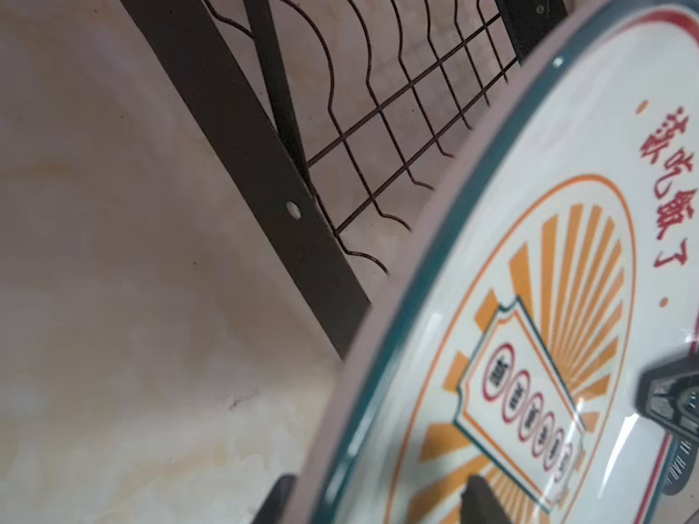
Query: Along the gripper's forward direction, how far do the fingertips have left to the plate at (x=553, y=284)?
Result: About 37 millimeters
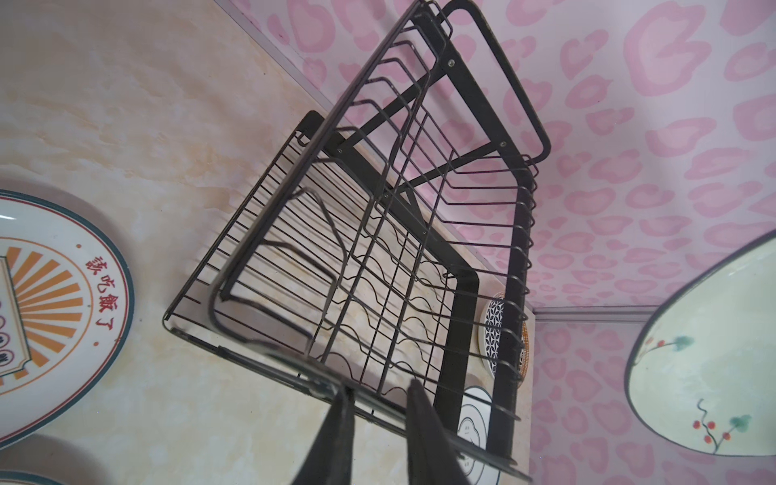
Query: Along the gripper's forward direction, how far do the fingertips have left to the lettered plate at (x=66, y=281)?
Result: About 129 millimeters
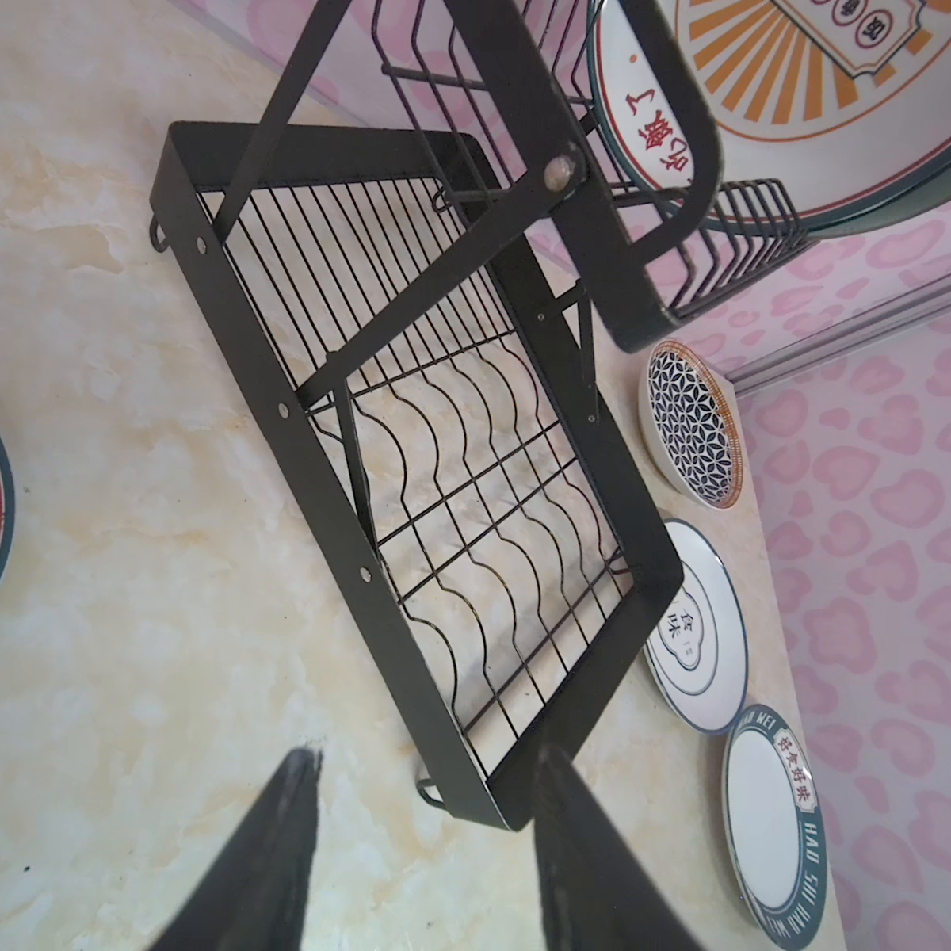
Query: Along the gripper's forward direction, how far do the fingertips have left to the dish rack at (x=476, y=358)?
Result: About 407 millimeters
